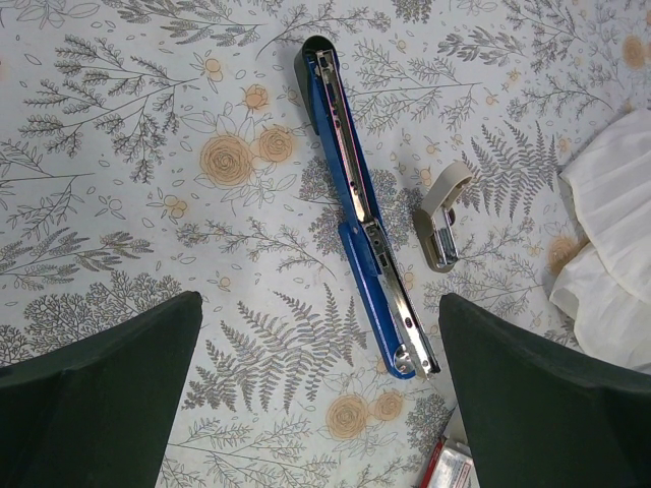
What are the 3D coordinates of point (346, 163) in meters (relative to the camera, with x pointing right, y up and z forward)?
(0.014, 0.065, 0.300)

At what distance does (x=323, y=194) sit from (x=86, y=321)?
7.81 inches

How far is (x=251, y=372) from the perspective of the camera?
31.3 centimetres

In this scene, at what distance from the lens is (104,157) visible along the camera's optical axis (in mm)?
272

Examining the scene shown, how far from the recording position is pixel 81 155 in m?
0.267

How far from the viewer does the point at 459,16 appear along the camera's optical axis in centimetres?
37.4

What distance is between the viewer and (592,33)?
1.439 ft

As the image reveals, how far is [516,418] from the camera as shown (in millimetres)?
90

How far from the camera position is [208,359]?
0.986 ft

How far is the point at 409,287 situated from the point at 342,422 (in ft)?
0.436

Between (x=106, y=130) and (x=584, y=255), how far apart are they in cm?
46.6

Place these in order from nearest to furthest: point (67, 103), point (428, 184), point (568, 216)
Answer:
point (67, 103) → point (428, 184) → point (568, 216)

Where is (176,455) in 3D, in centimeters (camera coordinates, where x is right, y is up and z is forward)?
(-11.4, -15.5, 29.4)

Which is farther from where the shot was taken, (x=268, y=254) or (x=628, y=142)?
(x=628, y=142)

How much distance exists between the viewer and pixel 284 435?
32.4 cm

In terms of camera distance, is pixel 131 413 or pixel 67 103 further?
pixel 67 103

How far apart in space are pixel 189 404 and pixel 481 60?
1.330ft

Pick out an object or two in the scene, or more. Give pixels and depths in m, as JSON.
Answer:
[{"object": "counter", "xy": [122, 122], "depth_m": 0.276}, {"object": "blue stapler", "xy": [361, 208], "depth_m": 0.310}]
